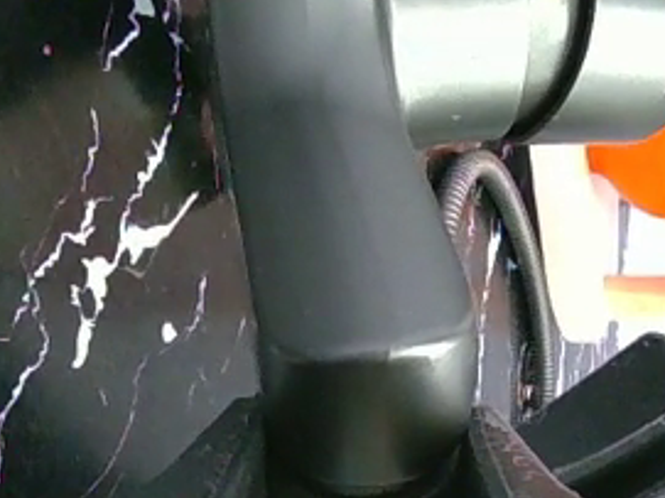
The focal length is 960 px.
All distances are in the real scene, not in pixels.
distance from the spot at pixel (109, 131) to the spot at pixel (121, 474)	82 mm
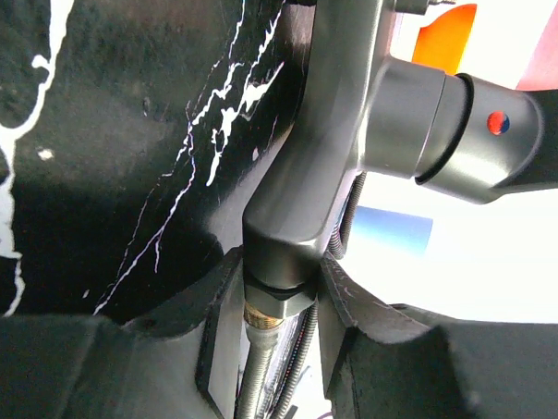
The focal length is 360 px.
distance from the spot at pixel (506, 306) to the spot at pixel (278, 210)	767 mm
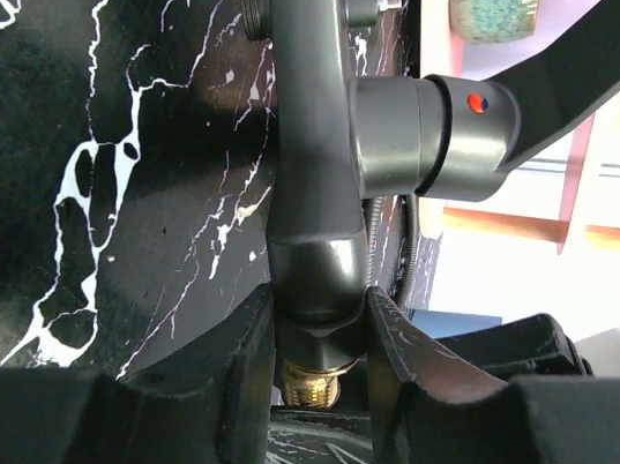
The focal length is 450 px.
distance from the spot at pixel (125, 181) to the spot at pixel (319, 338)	87 mm
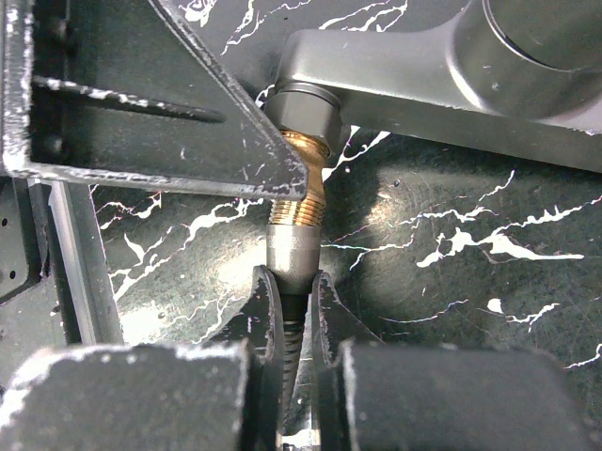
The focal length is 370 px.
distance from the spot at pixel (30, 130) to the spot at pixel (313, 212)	85 mm
